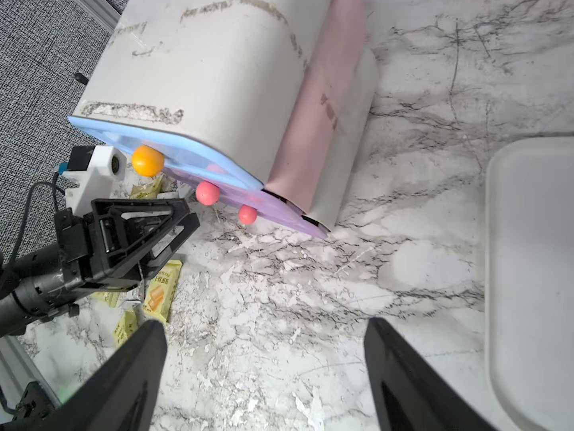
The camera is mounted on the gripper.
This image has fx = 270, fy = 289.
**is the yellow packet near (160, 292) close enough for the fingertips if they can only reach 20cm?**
no

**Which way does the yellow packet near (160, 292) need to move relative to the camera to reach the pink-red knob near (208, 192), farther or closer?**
closer

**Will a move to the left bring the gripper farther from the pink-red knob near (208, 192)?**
no

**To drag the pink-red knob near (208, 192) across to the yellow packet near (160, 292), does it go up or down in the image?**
down

